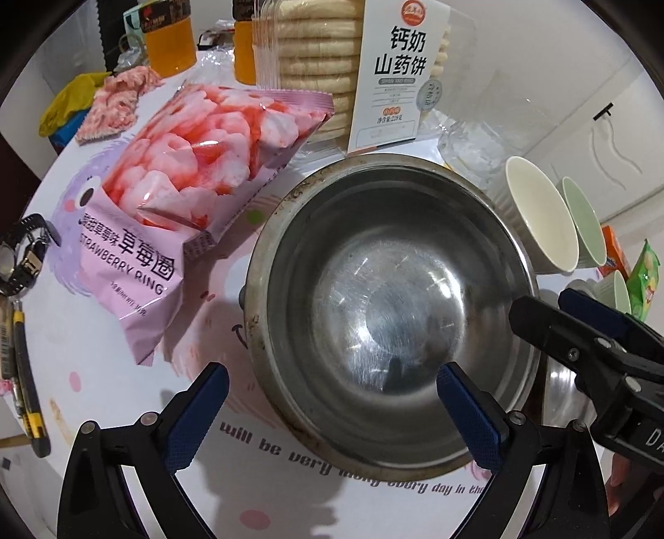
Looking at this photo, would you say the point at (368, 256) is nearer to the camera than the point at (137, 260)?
no
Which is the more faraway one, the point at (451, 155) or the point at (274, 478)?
the point at (451, 155)
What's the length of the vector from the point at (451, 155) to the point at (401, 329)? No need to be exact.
21cm
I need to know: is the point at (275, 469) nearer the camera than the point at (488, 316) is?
yes
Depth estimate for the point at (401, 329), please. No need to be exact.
17cm
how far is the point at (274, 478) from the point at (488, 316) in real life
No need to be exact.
19cm
